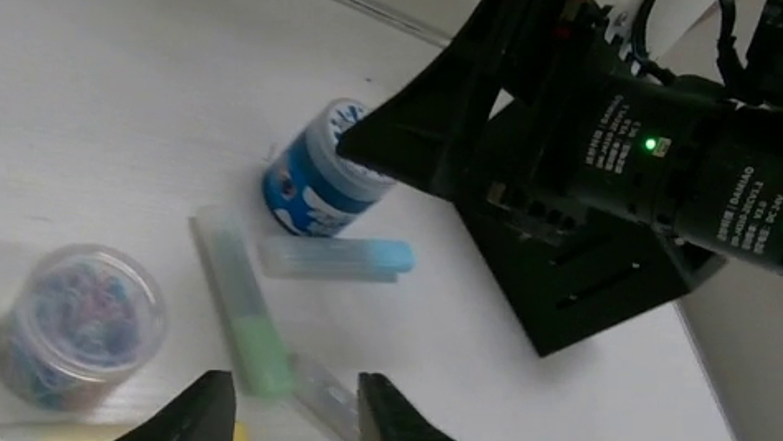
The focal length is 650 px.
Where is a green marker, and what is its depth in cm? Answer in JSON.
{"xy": [250, 324], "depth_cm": 35.0}
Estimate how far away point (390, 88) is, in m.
0.570
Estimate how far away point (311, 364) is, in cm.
37.9
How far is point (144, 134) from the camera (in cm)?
38.3
